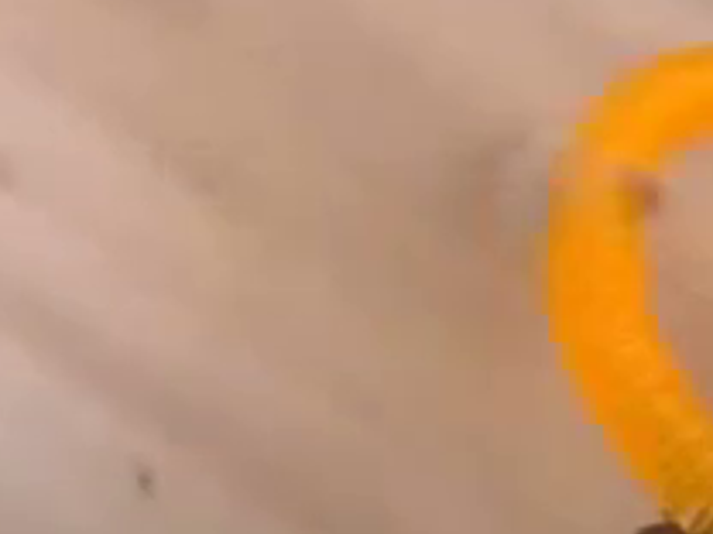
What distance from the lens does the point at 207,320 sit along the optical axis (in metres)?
0.130

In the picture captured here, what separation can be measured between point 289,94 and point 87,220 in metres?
0.026

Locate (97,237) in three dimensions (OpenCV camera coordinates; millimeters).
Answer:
(-27, -3, 130)

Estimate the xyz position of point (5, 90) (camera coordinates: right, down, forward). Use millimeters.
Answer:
(-36, -18, 131)

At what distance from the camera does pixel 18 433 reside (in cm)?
12.8

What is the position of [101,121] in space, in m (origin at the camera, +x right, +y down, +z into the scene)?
(-0.027, -0.015, 0.131)

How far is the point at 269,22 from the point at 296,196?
0.065 ft

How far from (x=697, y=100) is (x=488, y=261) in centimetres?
3.1

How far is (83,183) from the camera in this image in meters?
0.131

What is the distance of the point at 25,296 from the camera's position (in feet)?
0.425

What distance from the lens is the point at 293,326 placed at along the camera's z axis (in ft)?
0.428

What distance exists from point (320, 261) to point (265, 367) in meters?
0.014

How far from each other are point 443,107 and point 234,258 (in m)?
0.030

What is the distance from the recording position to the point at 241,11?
133 millimetres

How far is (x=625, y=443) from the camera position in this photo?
0.117 meters

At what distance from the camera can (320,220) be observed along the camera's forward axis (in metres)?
0.132

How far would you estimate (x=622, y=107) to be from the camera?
5.00 inches
